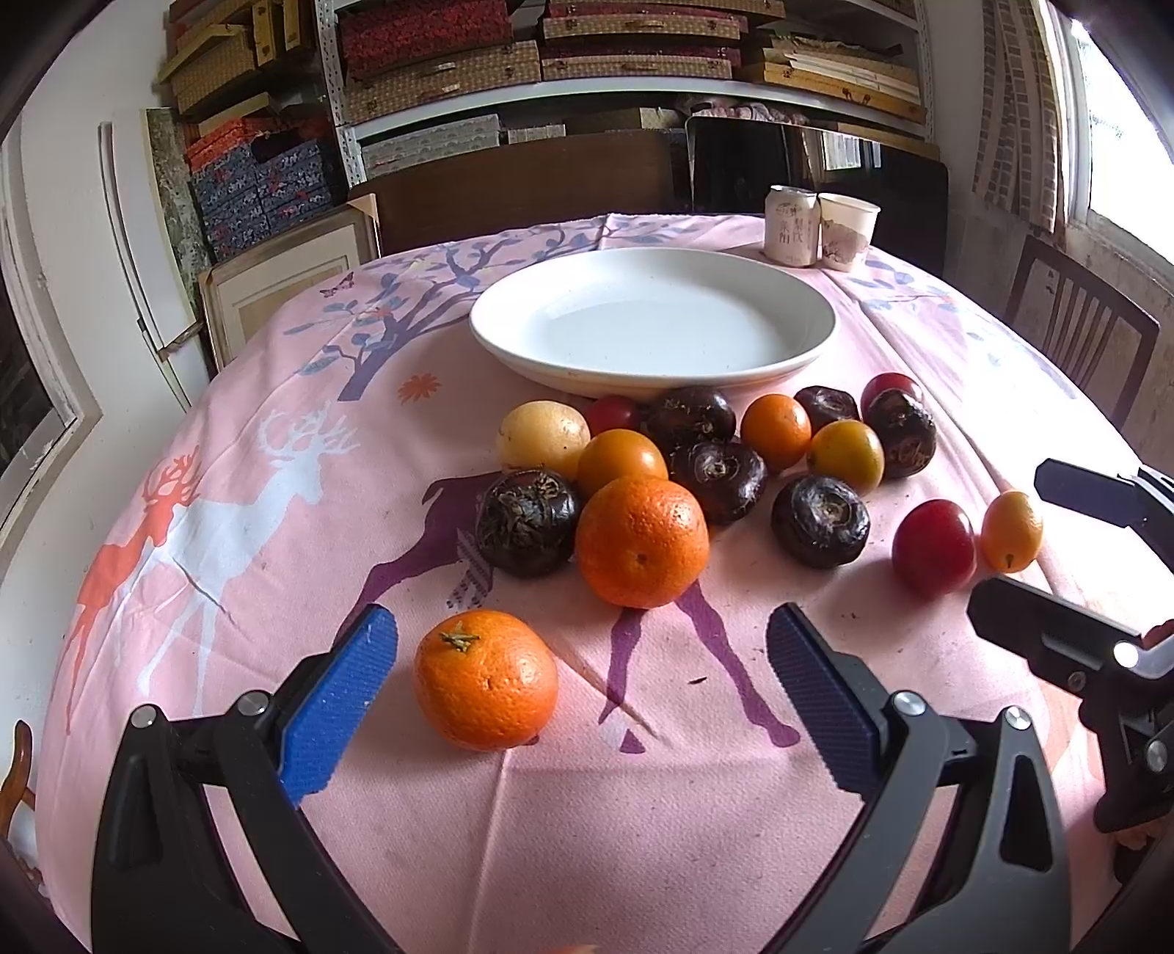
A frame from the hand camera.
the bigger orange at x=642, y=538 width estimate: 0.045 m
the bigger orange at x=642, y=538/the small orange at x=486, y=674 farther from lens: the bigger orange
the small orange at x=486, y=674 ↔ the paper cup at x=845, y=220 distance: 0.525 m
